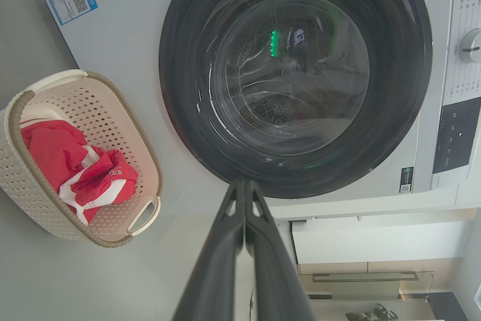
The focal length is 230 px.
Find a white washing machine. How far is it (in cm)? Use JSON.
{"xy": [126, 47], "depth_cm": 45.3}
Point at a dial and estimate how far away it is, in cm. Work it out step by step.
Pixel: (477, 44)
Endpoints: (478, 62), (479, 28)
Size in pixels = √((479 - 478)² + (62 - 28)²) = 34 px
True size ≈ 5.5 cm
Depth = focal length × true size / size in pixels = 230 × 5.5 / 34 = 37.2 cm
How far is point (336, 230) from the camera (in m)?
3.336
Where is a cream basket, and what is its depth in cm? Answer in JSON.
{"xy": [1, 149], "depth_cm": 28.0}
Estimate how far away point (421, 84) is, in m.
0.363
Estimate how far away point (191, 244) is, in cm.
90.2
